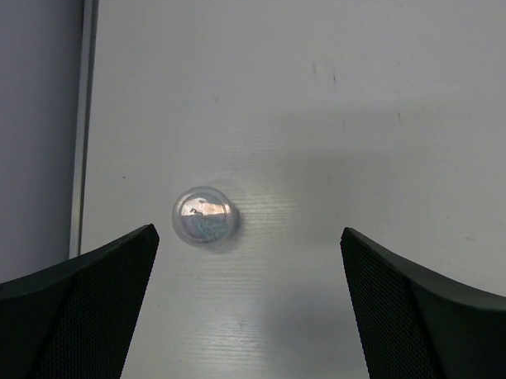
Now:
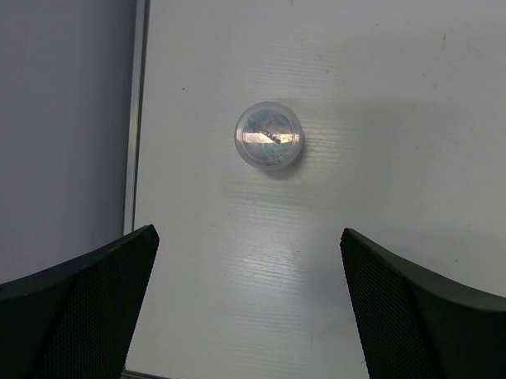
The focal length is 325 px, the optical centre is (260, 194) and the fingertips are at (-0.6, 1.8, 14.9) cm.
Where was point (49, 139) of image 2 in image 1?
out of view
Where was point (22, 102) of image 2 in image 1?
out of view
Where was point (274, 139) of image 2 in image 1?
[208, 218]
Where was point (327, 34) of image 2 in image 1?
[250, 123]
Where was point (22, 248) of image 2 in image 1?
out of view
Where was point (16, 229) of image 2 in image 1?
out of view
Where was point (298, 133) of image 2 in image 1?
[230, 210]
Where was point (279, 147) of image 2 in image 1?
[215, 225]
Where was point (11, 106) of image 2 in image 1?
out of view
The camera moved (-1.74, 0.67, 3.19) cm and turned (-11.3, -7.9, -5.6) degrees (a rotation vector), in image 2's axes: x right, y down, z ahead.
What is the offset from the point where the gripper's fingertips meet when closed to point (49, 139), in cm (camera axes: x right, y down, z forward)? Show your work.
Same point in image 1: out of view, so can't triangulate
Depth ≈ 30.1 cm
Right of the camera ≈ -19.8 cm
Down from the camera ≈ -5.1 cm
From the fingertips = (right, down, depth) − fingertips = (-19.8, -5.1, 30.1) − (-0.6, 1.8, 14.9) = (-19.2, -6.9, 15.2) cm
Is that point where the fingertips would close? no
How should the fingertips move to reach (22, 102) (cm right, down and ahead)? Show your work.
Same point in image 1: out of view, so can't triangulate
Depth ≈ 27.3 cm
Right of the camera ≈ -20.3 cm
Down from the camera ≈ -7.8 cm
From the fingertips = (right, down, depth) − fingertips = (-20.3, -7.8, 27.3) − (-0.6, 1.8, 14.9) = (-19.7, -9.6, 12.4) cm
Is that point where the fingertips would close? no
